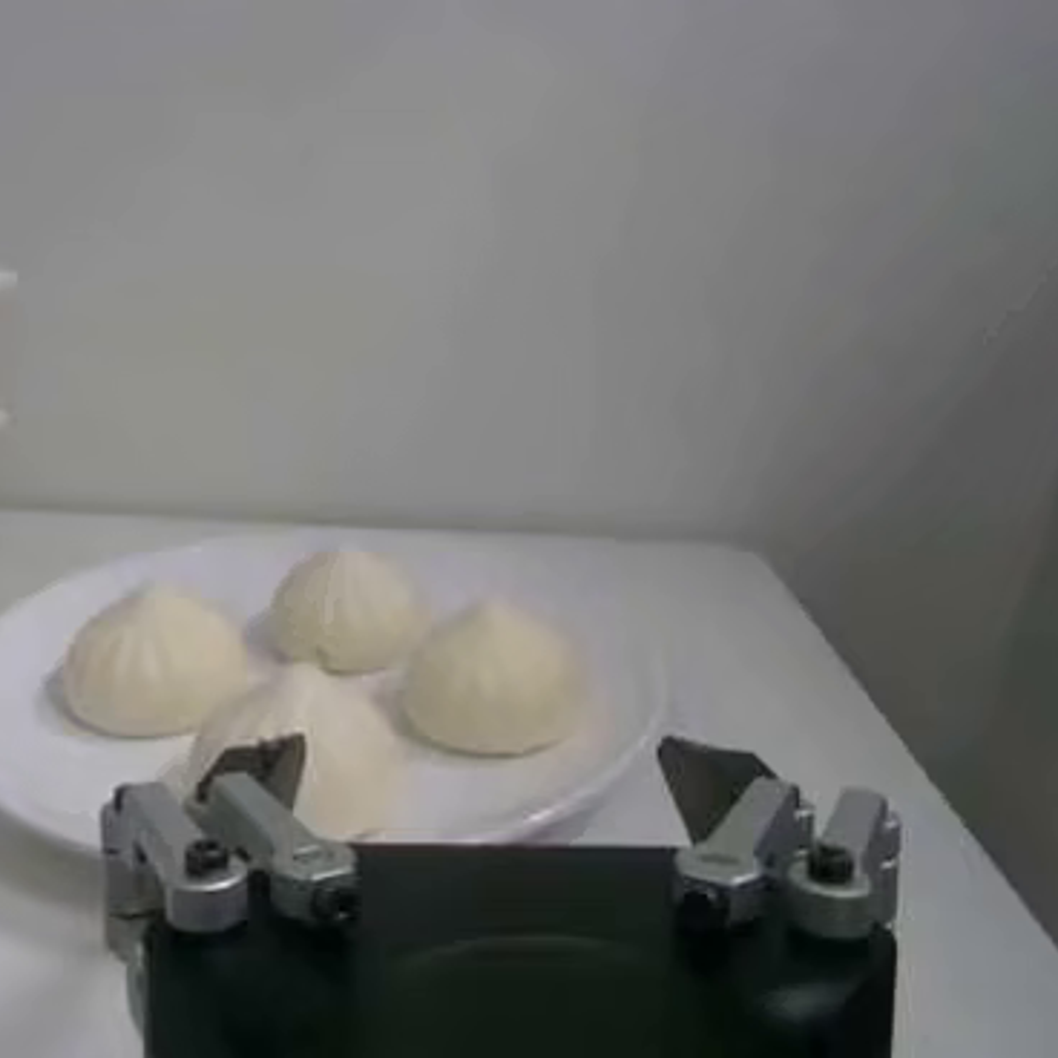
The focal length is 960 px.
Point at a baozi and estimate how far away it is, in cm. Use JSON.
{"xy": [493, 677], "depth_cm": 38.4}
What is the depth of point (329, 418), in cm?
66.7
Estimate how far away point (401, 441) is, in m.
0.670
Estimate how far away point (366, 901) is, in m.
0.152
